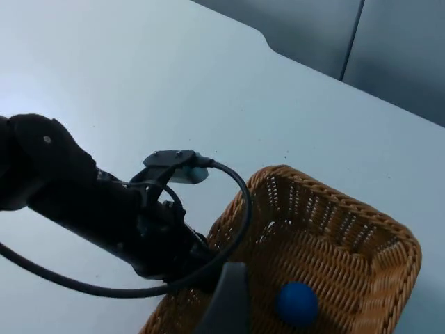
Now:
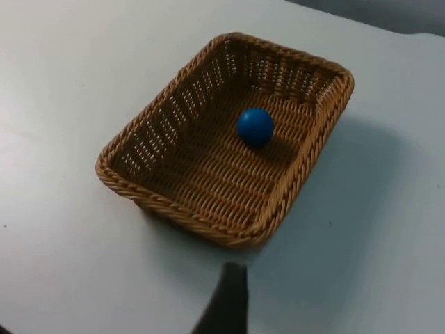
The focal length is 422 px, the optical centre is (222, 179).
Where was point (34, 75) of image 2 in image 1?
hidden
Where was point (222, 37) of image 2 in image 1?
[264, 174]
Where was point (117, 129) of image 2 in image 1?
hidden
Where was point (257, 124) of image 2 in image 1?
[300, 310]
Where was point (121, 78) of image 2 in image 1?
hidden
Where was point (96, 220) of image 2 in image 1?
out of view
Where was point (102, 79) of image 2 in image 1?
hidden
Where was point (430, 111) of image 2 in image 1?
out of view
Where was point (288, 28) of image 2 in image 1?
[345, 123]
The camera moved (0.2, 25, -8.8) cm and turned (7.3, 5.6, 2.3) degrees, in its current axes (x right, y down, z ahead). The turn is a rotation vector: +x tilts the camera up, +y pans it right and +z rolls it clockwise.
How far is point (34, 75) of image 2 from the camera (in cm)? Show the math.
Same point in image 1: hidden, so can't triangulate
Depth ≈ 63.4 cm
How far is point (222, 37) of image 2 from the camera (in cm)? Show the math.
Same point in image 1: (264, 174)
Lens distortion: small
Without the rotation = (264, 174) rotated by (-7.3, -5.6, -2.3) degrees = (224, 227)
Disparity in y = 227 − 37 = 190 px
Pixels from centre = 227 − 179 = 48 px
Depth = (focal length × move down − pixels from centre × move ahead) ÷ disparity = (422 × 25 − 48 × (-8.8)) ÷ 190 = (10550 − (-422.4)) ÷ 190 = 10972.4 ÷ 190 = 57.7 cm
